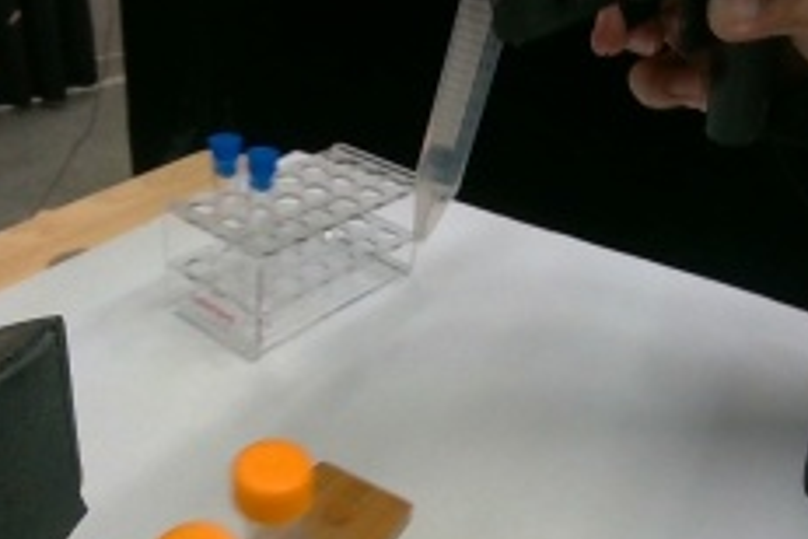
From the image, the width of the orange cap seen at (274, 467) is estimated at 19 mm.
